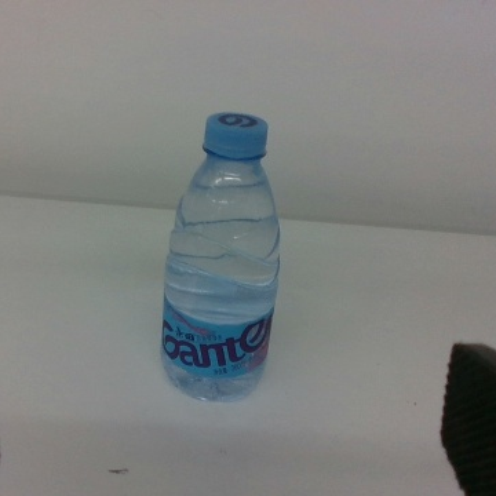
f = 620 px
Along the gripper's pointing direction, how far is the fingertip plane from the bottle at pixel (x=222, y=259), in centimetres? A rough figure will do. 21
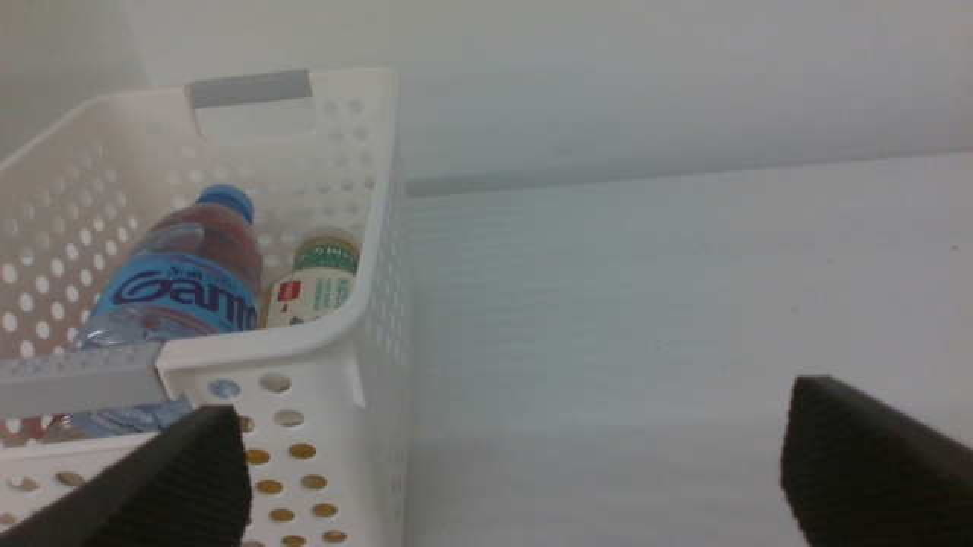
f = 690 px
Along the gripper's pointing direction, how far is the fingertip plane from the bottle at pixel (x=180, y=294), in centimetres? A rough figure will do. 18
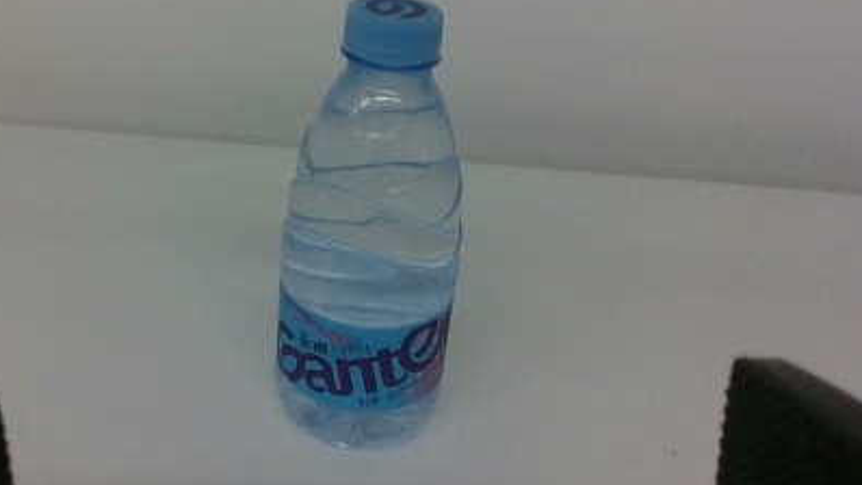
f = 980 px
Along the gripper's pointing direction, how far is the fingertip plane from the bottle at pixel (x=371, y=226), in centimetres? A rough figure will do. 21
